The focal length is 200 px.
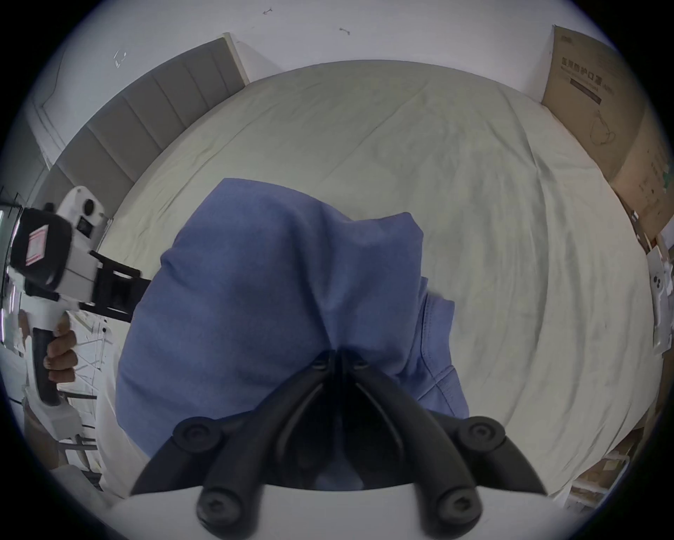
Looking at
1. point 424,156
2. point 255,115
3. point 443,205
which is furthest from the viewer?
point 255,115

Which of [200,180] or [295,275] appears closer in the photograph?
[295,275]

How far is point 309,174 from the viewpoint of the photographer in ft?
0.618

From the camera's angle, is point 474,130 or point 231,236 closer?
point 231,236

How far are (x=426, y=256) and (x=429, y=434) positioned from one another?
0.113m

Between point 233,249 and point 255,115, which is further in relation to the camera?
point 255,115

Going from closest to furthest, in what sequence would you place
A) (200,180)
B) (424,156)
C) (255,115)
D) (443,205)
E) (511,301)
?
(511,301) → (443,205) → (424,156) → (200,180) → (255,115)

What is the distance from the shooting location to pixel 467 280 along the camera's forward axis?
0.391 feet

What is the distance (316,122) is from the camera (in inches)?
9.64

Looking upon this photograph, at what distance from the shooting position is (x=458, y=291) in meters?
0.118

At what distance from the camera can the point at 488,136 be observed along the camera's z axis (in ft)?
0.606

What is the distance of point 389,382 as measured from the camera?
7.2 cm

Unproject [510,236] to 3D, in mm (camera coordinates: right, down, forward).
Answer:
(146, -29, 125)

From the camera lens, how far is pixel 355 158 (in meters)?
0.189

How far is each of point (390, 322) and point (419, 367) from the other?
3.2 cm

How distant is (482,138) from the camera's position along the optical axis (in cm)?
18.4

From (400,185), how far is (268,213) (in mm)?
117

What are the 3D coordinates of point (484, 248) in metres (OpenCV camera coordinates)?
(0.113, -0.017, 0.126)

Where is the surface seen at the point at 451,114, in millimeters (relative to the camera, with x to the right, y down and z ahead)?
(184, -249, 218)

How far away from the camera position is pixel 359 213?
156 millimetres

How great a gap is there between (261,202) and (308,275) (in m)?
0.057

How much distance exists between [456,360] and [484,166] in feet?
0.662

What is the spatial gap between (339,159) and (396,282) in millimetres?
152
